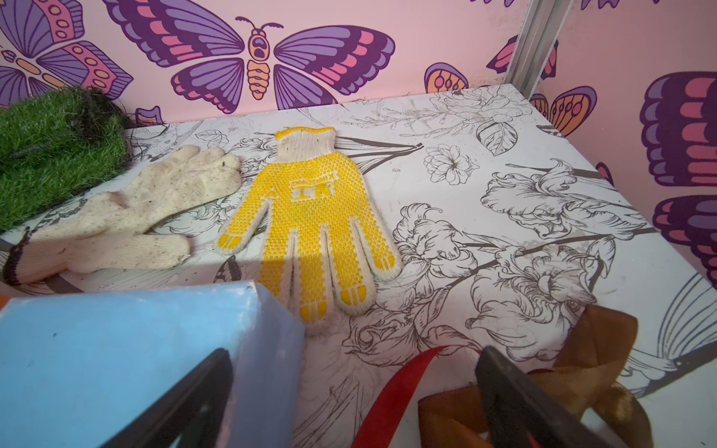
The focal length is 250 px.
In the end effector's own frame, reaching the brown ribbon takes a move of 12.1 centimetres right, 4.5 centimetres down and 2.3 centimetres forward.
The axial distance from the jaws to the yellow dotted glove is 12.6 centimetres.
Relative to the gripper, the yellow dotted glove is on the left.
